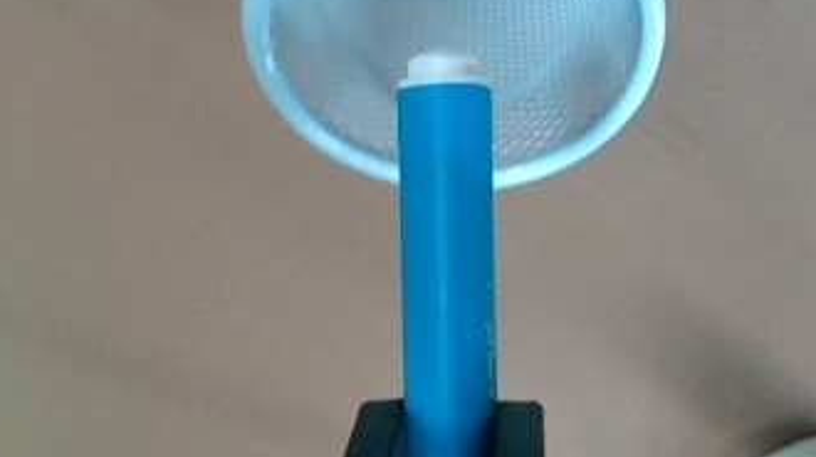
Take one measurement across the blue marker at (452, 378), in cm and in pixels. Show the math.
Physical size ≈ 1.4 cm
Endpoints: (405, 379), (496, 378)
Size in the image = √((496 − 405)² + (379 − 378)²) = 91 px
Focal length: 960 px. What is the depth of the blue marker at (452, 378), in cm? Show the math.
Distance = focal length × physical size ÷ size in the image = 960 × 1.4 ÷ 91 = 14.8 cm
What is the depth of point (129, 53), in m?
0.317
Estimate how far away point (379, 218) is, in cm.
36.9
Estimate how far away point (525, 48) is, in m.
0.255
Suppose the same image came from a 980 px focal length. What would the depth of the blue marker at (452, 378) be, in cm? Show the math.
Distance = focal length × physical size ÷ size in the image = 980 × 1.4 ÷ 91 = 15.1 cm
